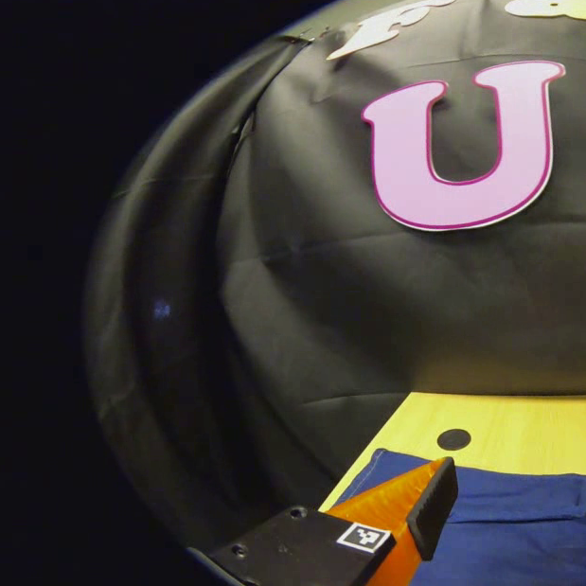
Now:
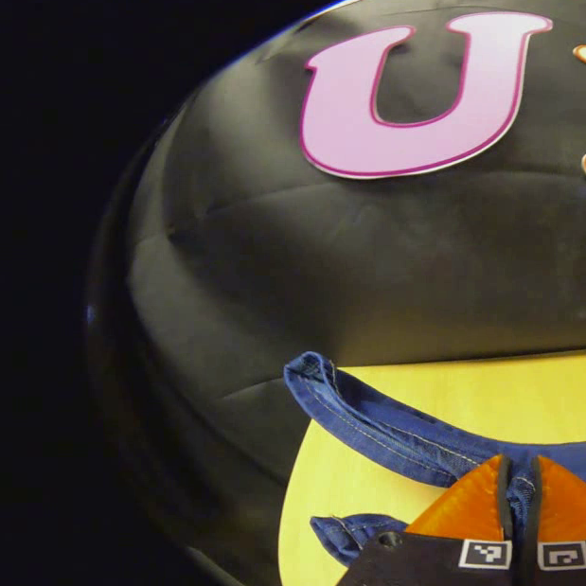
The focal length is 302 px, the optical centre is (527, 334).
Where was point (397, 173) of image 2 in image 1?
[459, 227]
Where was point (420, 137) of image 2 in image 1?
[474, 194]
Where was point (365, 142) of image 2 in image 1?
[430, 198]
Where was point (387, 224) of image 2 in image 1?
[454, 272]
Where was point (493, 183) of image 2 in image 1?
[544, 234]
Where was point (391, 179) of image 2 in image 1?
[455, 232]
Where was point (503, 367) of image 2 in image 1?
[559, 405]
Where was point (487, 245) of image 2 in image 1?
[542, 291]
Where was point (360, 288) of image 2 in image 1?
[433, 325]
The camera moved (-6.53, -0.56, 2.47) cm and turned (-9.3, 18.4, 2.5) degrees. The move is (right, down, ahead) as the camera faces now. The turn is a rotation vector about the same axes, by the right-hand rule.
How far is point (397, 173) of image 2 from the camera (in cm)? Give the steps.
Same point in image 1: (459, 227)
Lens distortion: too large to triangulate
Depth ≈ 28.9 cm
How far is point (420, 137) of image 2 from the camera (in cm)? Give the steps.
Same point in image 1: (474, 194)
Lens distortion: too large to triangulate
Depth ≈ 26.7 cm
